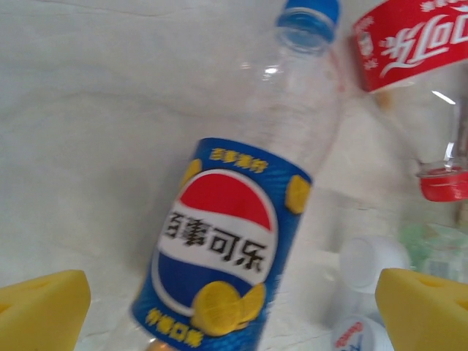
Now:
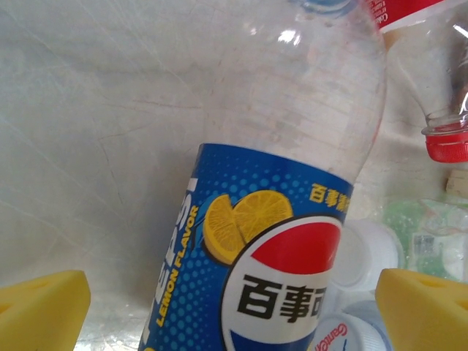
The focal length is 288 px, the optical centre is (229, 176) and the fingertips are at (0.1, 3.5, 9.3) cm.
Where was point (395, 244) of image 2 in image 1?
[404, 256]
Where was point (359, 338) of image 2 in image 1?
[372, 335]
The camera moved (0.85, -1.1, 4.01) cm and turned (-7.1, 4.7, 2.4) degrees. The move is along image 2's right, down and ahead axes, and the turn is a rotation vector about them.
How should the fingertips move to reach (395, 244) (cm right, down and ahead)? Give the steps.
Same point in image 1: (404, 256)
Lens distortion: small
With the camera's turn undone = (404, 256) rotated by (7.1, -4.7, -2.4) degrees = (372, 210)
Shift in y = 210 - 244 = -34 px
Pixels from centre = 210 - 176 = 34 px
Depth = (focal length * move down - pixels from centre * move ahead) / shift = (288 * (-1.1) - 34 * 4.01) / (-34) = (-316.8 - 136.34) / (-34) = -453.14 / (-34) = 13.3 cm
Right of the camera = (x - centre x) * depth / focal length = (395 - 229) * 13.3 / 288 = 7.7 cm
Down from the camera = (y - centre y) * depth / focal length = (244 - 176) * 13.3 / 288 = 3.1 cm
From the fingertips = (right, down, depth) - fingertips = (7.7, 3.1, 13.3) - (0.1, 3.5, 9.3) = (7.6, -0.4, 4.0) cm
Between the fingers? no
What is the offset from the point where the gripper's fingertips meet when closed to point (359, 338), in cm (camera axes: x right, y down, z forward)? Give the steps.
Same point in image 1: (372, 335)
Lens distortion: small
With the camera's turn undone = (372, 335) rotated by (7.1, -4.7, -2.4) degrees = (342, 282)
Shift in y = 282 - 338 = -56 px
Pixels from centre = 282 - 176 = 106 px
Depth = (focal length * move down - pixels from centre * move ahead) / shift = (288 * (-1.1) - 106 * 4.01) / (-56) = (-316.8 - 425.06) / (-56) = -741.86 / (-56) = 13.2 cm
Right of the camera: about 6.0 cm
Down from the camera: about 7.6 cm
From the fingertips = (right, down, depth) - fingertips = (6.0, 7.6, 13.2) - (0.1, 3.5, 9.3) = (5.9, 4.1, 3.9) cm
Between the fingers? no
